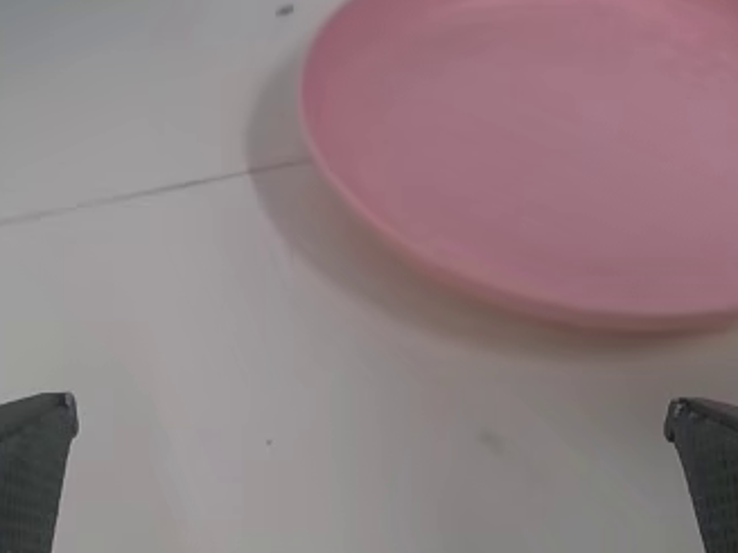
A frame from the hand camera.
Question: is point <551, 188> closer than 20cm to the camera
Answer: no

Question: Depth of point <515, 59> from the viewer? Use centimetres.
Answer: 35.5

Question: So how far away from us is point <330, 28> in this picture? Use centimetres.
Answer: 33.5

